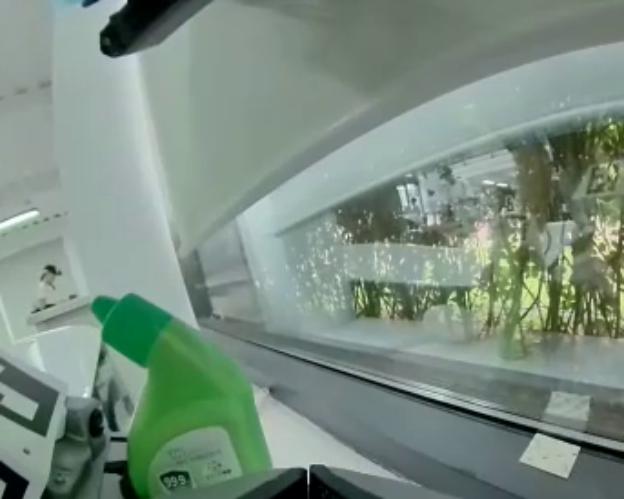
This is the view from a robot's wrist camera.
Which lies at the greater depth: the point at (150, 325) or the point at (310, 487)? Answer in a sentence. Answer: Of the point at (150, 325) and the point at (310, 487), the camera is farther from the point at (150, 325).
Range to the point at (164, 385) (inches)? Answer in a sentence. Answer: The distance between the lens and the point at (164, 385) is 4.3 inches.
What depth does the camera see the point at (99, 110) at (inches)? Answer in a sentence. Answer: The camera sees the point at (99, 110) at a depth of 21.2 inches.
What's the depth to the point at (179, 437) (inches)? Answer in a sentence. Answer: From where the picture was taken, the point at (179, 437) is about 4.0 inches away.
